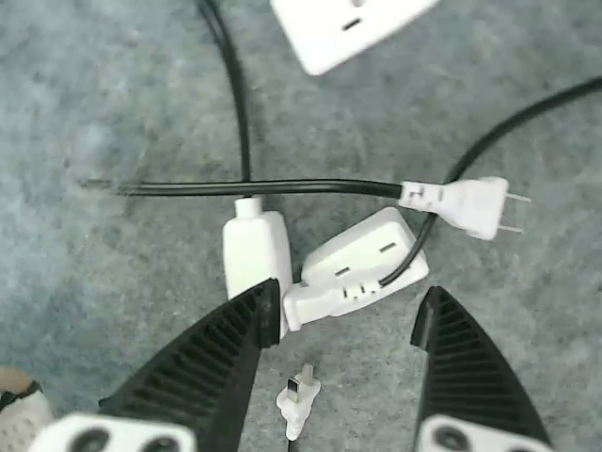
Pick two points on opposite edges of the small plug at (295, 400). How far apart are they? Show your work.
True size ≈ 1.9 cm
Opposite edges: (279, 392), (311, 408)
Size in the image = √((311 − 279)² + (408 − 392)²) = 36 px
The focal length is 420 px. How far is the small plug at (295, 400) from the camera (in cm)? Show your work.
Depth = focal length × true size / size in the image = 420 × 1.9 / 36 = 22.2 cm
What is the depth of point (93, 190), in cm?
18.6
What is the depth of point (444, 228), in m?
0.190
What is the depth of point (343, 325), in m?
0.213
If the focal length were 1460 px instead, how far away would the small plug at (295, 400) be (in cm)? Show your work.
Depth = focal length × true size / size in the image = 1460 × 1.9 / 36 = 77.1 cm
